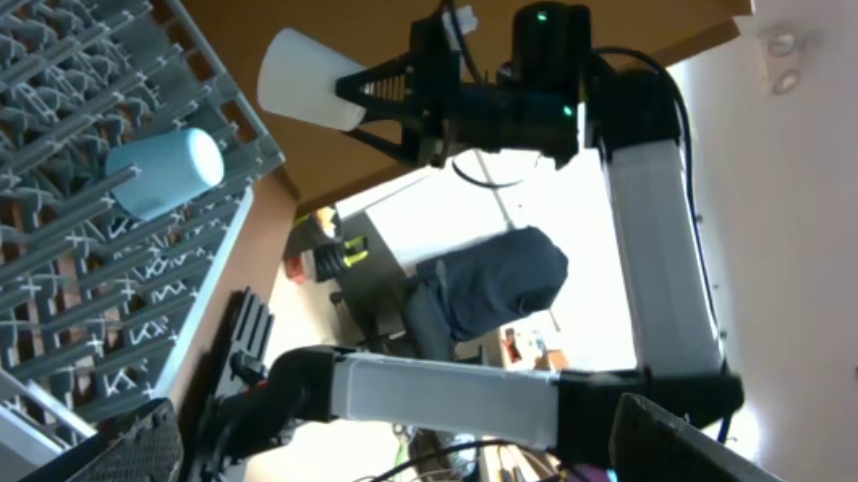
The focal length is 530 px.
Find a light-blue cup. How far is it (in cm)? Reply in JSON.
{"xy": [177, 157], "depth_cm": 47.9}
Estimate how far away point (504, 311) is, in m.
2.915
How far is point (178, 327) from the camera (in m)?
0.500
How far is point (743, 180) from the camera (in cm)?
319.8
